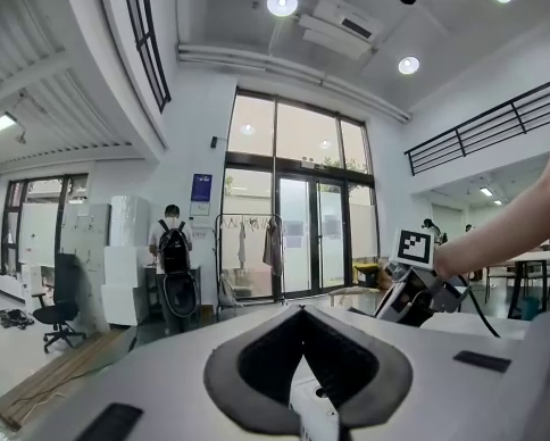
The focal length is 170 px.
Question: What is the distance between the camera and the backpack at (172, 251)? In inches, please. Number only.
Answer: 65.7

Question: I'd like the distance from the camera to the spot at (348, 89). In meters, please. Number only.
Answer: 3.170

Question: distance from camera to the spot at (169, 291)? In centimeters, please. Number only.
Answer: 158.0

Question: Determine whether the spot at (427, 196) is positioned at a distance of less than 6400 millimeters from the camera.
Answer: yes

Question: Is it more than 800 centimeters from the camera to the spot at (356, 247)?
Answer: no

